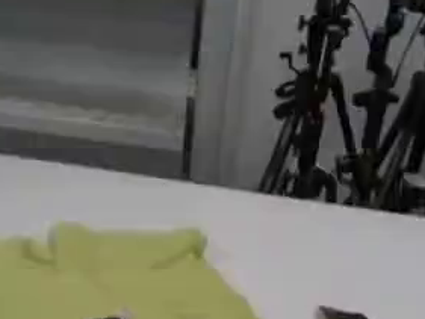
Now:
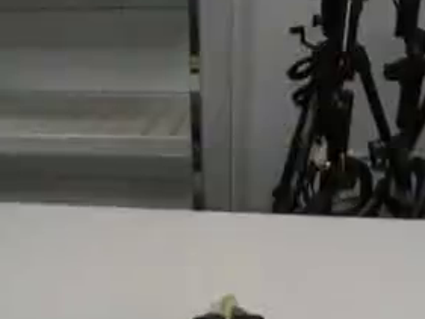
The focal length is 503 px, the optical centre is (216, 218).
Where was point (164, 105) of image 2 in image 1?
[162, 106]
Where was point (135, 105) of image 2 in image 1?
[139, 103]
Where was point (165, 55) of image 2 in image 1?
[167, 64]
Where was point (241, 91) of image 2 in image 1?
[234, 103]
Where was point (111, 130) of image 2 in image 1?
[116, 121]
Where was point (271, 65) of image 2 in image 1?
[261, 83]
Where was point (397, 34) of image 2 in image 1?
[368, 68]
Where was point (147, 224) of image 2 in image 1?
[139, 185]
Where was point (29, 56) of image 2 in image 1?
[50, 50]
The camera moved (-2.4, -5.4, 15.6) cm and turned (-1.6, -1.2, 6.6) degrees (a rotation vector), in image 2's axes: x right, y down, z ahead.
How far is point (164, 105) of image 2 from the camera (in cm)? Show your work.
Match in image 1: (162, 106)
Lens distortion: small
With the camera's turn undone = (162, 106) rotated by (1.6, 1.2, -6.6) degrees = (159, 98)
Shift in y = 98 - 105 = -7 px, too small to triangulate
Estimated depth ≈ 116.5 cm
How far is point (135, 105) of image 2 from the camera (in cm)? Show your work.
Match in image 1: (139, 103)
Lens distortion: small
With the camera's turn undone = (139, 103) rotated by (1.6, 1.2, -6.6) degrees = (136, 98)
Shift in y = 98 - 105 = -7 px, too small to triangulate
Estimated depth ≈ 117.0 cm
